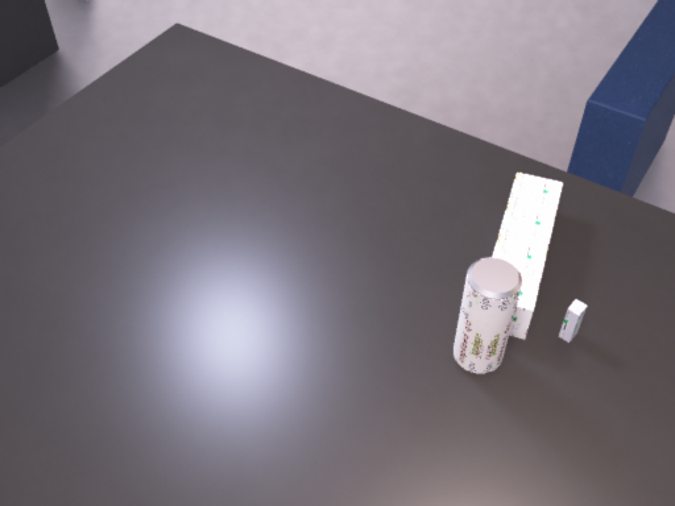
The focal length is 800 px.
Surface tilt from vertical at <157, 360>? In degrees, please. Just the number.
90

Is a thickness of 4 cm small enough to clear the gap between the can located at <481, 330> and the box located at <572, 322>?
yep

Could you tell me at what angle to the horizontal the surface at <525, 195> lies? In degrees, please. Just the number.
0

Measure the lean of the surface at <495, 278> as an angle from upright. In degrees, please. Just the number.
90

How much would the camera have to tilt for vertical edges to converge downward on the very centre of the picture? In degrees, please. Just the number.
42

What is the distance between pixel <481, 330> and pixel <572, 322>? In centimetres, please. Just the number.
13

